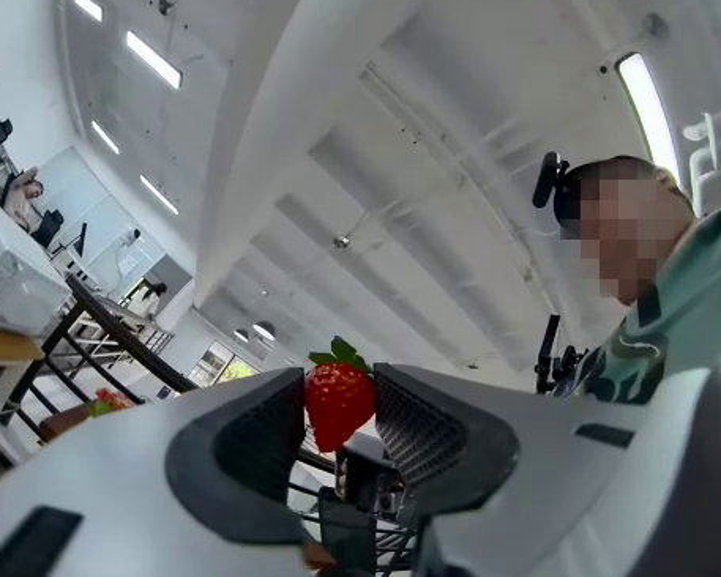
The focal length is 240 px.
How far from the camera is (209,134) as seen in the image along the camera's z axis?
2.971 m

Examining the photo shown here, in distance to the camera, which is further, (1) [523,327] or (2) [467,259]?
(1) [523,327]

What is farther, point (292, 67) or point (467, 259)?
point (467, 259)

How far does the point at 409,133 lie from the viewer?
1.884 m

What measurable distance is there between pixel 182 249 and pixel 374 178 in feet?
16.628

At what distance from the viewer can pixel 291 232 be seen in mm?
4183

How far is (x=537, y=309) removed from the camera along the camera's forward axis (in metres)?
3.229

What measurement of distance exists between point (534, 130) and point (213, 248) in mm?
3753

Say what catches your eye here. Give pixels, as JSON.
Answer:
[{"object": "strawberry", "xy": [338, 405]}]

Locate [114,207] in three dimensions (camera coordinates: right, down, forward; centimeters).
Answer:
(-578.6, -167.7, 368.7)

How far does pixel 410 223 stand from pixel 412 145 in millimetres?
1028

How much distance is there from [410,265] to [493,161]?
195.6 cm

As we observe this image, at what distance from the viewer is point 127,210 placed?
154.65 inches

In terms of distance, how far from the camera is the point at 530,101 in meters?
1.353

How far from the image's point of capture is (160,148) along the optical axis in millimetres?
3674

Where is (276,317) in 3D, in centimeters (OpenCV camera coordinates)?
(-264.1, 98.6, 737.5)

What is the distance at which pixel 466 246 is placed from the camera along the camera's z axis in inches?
114.65

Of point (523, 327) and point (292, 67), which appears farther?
point (523, 327)
